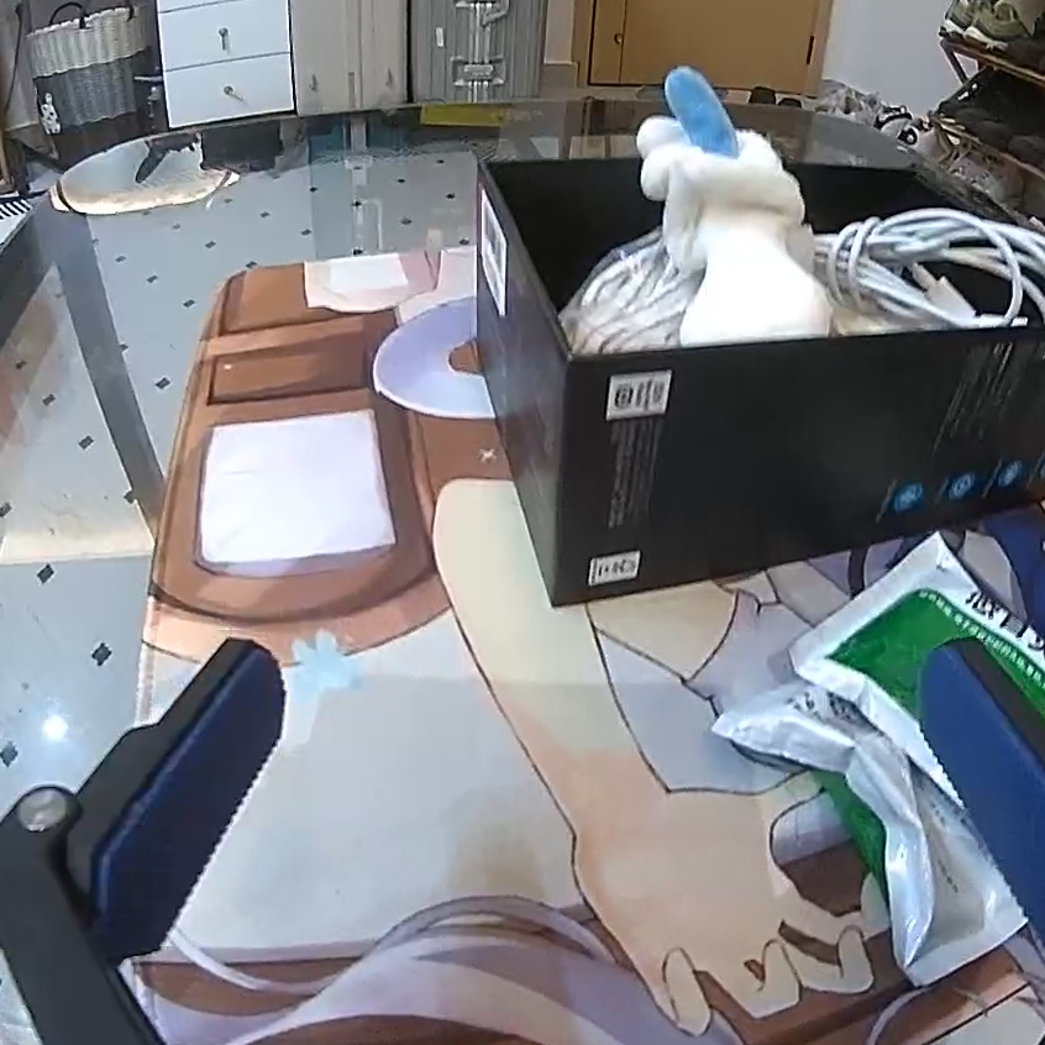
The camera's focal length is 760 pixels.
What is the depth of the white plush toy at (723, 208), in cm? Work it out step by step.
Actual size ≈ 3.7 cm
Edge pixels: (662, 223), (799, 191)
Size in pixels = √((799 − 662)² + (223 − 191)²) = 141 px
Depth = focal length × actual size / size in pixels = 760 × 3.7 / 141 = 19.9 cm
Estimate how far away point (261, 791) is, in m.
0.136
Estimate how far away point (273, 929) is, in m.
0.112
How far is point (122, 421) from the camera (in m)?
0.232
